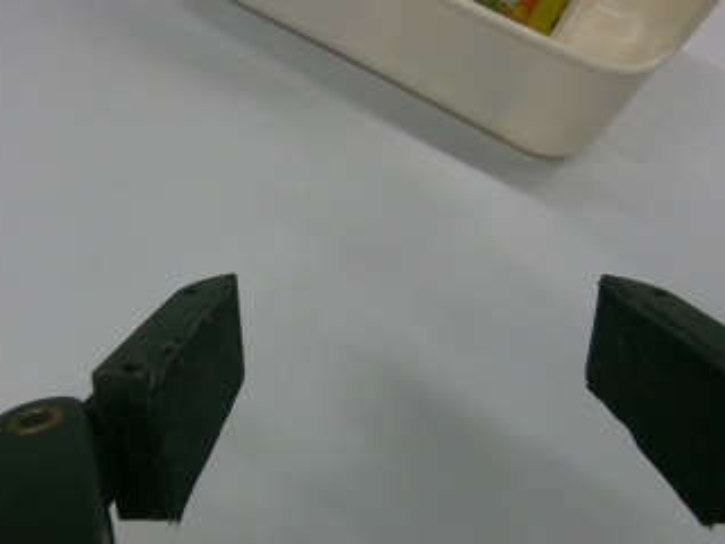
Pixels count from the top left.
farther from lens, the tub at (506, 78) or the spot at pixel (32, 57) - The spot at pixel (32, 57).
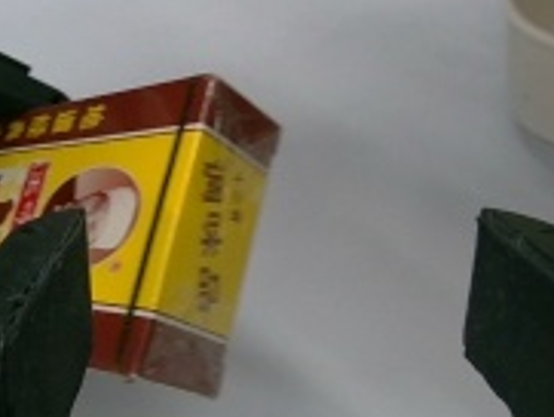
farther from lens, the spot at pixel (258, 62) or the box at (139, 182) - The spot at pixel (258, 62).
